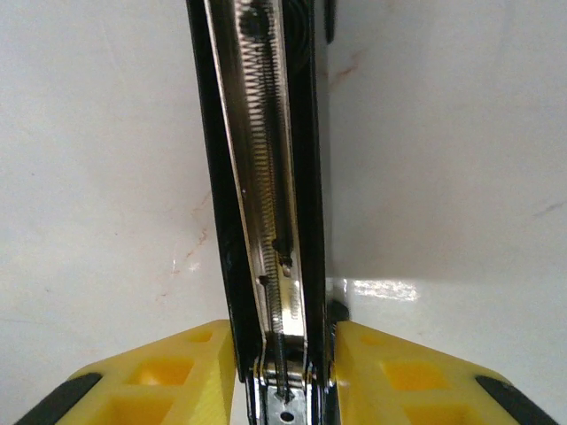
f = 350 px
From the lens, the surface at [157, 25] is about 0.086m away.
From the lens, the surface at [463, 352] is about 0.109m away.
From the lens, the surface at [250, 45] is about 0.065m away.
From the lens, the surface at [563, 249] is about 0.089m away.
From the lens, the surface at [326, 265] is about 0.105m away.
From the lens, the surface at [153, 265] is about 0.118m away.
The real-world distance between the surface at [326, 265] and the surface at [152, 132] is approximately 0.063m.
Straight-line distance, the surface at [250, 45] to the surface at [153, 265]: 0.082m.
